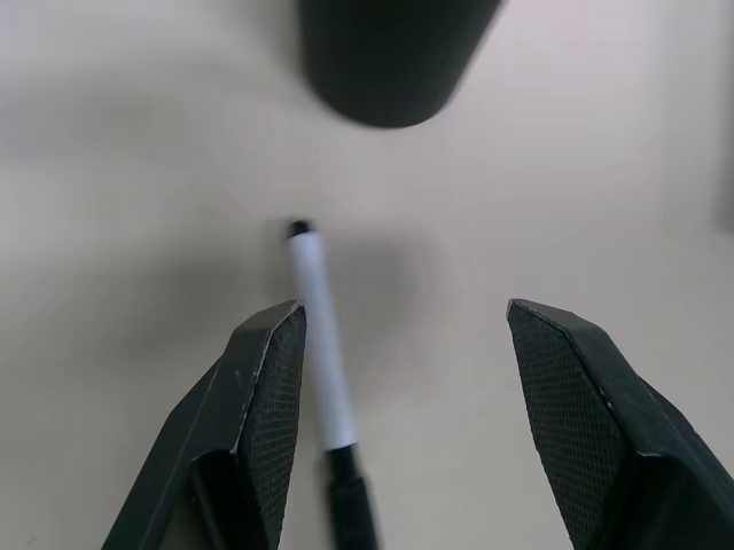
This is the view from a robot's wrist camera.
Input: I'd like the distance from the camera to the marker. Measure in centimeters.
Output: 13.7 centimetres
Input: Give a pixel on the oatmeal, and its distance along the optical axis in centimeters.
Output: No oatmeal in view, so I can't say.
